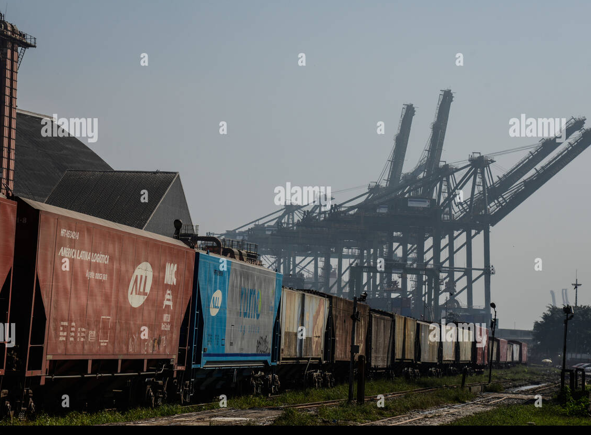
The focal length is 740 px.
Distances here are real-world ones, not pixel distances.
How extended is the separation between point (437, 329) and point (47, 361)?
43.2 metres

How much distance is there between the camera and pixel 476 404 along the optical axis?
30379mm

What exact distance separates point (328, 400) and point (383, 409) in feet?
15.4

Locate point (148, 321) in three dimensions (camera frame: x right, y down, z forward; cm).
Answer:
(-367, 260, 1848)

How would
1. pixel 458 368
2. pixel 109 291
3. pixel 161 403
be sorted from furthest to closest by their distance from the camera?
pixel 458 368, pixel 161 403, pixel 109 291

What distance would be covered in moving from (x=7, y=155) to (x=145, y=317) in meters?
43.0

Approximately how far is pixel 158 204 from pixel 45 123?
27.8 meters

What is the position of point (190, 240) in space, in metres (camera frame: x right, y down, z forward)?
(-3.56, 0.79, 25.13)

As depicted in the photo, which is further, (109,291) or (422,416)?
(422,416)

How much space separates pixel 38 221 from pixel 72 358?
3155 millimetres

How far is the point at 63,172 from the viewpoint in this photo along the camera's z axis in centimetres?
6998

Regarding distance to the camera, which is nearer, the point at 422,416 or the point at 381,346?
the point at 422,416

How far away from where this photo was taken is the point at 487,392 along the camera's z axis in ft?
134

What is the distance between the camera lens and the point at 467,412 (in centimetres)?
2549

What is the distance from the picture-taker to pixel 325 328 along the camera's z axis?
3334cm

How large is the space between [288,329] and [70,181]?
113 feet

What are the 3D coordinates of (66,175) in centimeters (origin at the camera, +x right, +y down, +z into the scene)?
(-1800, -333, 5850)

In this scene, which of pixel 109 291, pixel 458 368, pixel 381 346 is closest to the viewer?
pixel 109 291

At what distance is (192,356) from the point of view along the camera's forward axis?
21167 millimetres

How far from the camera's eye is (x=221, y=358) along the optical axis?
23003 millimetres

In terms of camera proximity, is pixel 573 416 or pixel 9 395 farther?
pixel 573 416

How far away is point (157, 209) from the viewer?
54227 mm

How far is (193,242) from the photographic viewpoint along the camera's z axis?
25.5 metres
